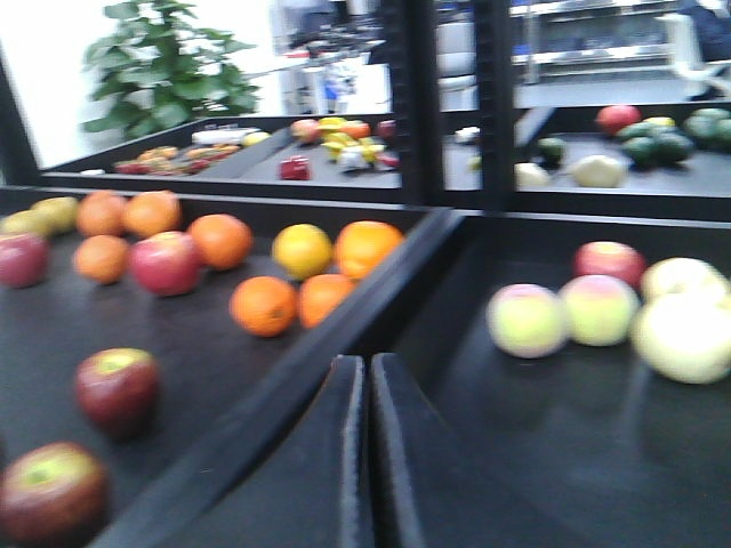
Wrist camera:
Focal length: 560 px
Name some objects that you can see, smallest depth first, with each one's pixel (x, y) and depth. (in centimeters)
red apple: [55, 494], 38.9 cm
red apple: [117, 389], 50.8 cm
red apple: [623, 262], 65.3 cm
orange fruit: [320, 295], 65.3 cm
orange fruit: [265, 306], 66.5 cm
orange fruit: [361, 246], 75.6 cm
red apple: [163, 263], 79.9 cm
yellow lemon: [303, 251], 80.1 cm
orange fruit: [223, 241], 87.0 cm
orange fruit: [103, 259], 87.6 cm
orange fruit: [147, 214], 102.9 cm
orange fruit: [99, 212], 108.1 cm
green avocado: [672, 147], 112.7 cm
green avocado: [551, 150], 122.5 cm
red apple: [610, 119], 136.1 cm
red apple: [304, 130], 171.1 cm
green leafy plant: [158, 71], 267.0 cm

